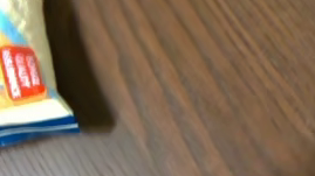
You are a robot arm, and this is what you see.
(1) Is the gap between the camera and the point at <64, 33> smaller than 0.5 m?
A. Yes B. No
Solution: A.
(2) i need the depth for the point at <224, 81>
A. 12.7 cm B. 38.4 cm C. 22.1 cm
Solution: C.
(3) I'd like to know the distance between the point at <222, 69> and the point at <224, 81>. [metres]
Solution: 0.007 m.
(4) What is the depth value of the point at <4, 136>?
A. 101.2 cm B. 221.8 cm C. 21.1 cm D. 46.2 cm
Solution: C.
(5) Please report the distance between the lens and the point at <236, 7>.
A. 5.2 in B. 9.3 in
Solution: B.
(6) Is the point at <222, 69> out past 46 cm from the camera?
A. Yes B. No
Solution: B.
